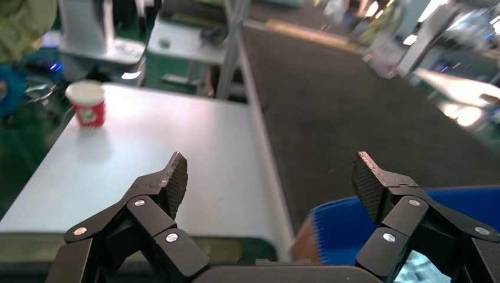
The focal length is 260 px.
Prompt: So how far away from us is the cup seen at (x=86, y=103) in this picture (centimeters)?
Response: Around 62.4 cm

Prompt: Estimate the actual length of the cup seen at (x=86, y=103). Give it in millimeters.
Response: Around 118 mm

